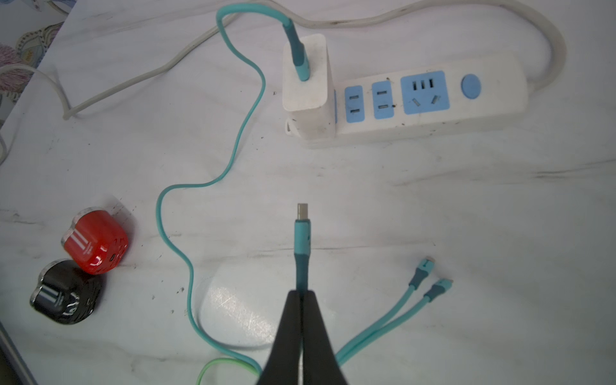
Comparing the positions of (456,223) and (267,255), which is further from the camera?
(267,255)

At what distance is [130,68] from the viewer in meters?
0.332

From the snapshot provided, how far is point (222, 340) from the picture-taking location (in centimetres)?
21.3

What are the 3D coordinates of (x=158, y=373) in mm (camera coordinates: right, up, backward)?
(-148, -184, -225)

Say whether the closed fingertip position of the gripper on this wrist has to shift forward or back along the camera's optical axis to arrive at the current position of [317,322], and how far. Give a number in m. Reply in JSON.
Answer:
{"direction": "back", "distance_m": 0.021}

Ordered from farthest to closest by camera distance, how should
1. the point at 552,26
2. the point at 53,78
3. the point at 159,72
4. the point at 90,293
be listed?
1. the point at 53,78
2. the point at 159,72
3. the point at 90,293
4. the point at 552,26

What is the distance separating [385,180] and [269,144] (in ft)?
0.417

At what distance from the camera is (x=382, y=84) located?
192mm

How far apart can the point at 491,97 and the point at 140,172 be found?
38.4 cm

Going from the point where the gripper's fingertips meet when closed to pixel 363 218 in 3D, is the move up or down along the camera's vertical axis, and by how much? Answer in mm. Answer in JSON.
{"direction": "up", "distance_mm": 21}

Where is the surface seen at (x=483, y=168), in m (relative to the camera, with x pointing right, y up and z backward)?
(0.156, 0.012, -0.184)

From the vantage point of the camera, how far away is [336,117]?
0.642 ft

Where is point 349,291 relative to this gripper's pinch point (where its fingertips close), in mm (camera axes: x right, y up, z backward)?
(43, -38, -97)

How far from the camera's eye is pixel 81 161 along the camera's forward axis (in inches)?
12.62

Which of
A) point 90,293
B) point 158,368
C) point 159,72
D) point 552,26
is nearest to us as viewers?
point 552,26

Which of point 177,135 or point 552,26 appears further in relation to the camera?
point 177,135

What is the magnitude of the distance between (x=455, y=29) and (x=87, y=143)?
0.496m

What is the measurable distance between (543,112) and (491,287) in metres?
0.143

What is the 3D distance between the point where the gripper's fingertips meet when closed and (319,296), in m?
0.113

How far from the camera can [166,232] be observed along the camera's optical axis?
25.6cm

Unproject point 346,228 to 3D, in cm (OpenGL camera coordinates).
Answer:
(4.3, -3.8, -20.3)

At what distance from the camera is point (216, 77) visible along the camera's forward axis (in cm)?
28.2

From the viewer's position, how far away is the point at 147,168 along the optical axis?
283 mm

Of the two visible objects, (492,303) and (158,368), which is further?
(158,368)

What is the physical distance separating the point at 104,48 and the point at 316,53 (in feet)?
1.372

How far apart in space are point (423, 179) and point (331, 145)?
8.8cm

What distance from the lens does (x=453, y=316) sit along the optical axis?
169 mm
